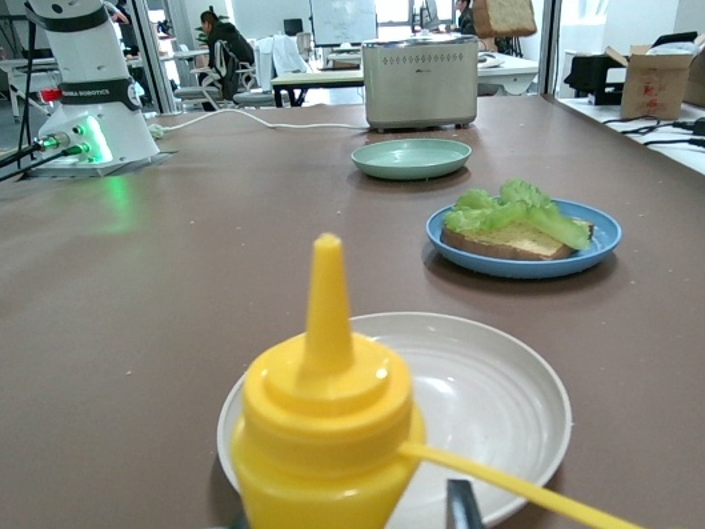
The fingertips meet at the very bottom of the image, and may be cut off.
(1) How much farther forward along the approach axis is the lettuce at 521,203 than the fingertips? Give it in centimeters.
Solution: Approximately 36.7 centimeters.
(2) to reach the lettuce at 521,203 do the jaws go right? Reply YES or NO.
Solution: YES.
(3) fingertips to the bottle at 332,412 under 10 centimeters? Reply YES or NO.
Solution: YES.
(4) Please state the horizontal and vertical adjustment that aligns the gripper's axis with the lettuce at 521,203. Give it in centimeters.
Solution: Right 13.4 centimeters; up 13.3 centimeters.
